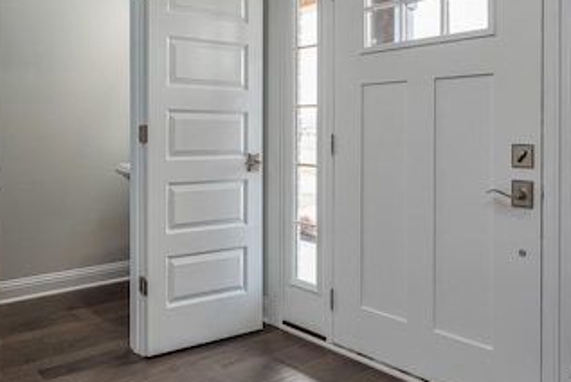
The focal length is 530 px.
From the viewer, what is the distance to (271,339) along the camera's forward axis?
10.1 feet

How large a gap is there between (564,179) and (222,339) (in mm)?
1801

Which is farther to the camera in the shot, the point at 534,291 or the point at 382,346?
the point at 382,346

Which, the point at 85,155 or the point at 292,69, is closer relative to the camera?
the point at 292,69

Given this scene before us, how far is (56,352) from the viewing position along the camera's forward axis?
104 inches

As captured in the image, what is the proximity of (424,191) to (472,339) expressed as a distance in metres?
0.64

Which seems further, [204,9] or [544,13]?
[204,9]

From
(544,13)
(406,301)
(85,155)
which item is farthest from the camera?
(85,155)

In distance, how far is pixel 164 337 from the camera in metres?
2.72

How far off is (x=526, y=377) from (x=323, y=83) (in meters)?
1.55

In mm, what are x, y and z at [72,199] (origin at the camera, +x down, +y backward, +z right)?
(66, -3730, -1586)

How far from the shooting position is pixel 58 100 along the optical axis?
11.8 feet

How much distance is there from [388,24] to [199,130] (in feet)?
3.48

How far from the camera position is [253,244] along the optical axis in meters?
3.09

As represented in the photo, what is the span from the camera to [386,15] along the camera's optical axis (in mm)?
2611

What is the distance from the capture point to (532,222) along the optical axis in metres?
2.29

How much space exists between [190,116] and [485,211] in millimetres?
1410

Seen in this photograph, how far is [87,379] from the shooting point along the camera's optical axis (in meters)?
2.41

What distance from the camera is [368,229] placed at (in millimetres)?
2779

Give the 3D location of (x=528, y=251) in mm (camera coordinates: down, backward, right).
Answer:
(218, -2304, 898)

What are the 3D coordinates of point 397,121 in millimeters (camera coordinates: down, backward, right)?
(-335, -2624, 497)

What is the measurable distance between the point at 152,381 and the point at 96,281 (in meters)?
1.63

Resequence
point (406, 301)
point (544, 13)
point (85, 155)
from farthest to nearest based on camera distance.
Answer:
1. point (85, 155)
2. point (406, 301)
3. point (544, 13)
